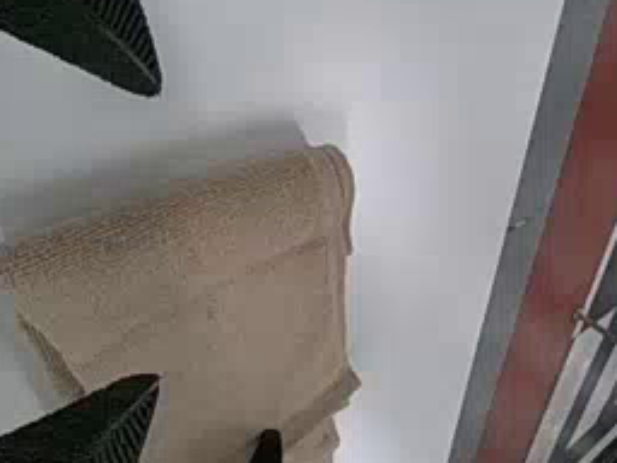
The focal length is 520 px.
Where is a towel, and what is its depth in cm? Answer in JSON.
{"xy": [181, 288], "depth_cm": 29.5}
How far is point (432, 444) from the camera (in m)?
0.679
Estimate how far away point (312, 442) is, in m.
0.457
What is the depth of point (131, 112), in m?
0.249
